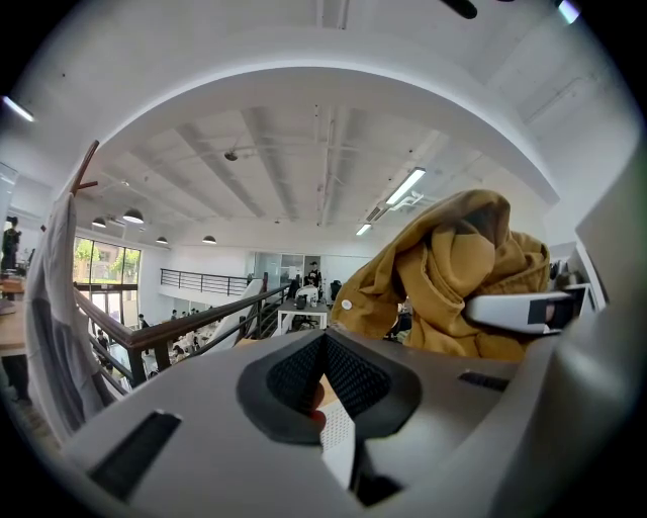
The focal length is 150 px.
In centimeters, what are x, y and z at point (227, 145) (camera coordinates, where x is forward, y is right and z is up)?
(218.9, -177.1, 206.1)

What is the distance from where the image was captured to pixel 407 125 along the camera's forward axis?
5.459 feet

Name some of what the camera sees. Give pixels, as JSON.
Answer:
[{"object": "garment", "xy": [456, 272]}]

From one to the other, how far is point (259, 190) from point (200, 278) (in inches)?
187.03

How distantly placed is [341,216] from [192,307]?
768.7 centimetres

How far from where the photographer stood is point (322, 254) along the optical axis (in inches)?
239.10

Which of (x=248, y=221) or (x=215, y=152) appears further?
(x=248, y=221)

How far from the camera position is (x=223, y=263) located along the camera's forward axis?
569.4cm

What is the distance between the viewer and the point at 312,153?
2610 millimetres

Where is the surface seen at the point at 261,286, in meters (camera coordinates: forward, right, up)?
(5.422, -2.318, -1.186)

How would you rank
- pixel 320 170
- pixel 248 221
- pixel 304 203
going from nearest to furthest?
pixel 320 170
pixel 304 203
pixel 248 221

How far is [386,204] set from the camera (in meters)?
3.088

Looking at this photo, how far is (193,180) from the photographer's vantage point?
122.41 inches

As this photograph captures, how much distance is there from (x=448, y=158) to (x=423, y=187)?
2.969 feet

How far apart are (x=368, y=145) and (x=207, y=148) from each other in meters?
3.035

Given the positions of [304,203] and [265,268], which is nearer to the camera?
[304,203]

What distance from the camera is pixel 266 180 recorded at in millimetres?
3566

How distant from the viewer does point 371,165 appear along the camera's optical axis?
8.935ft
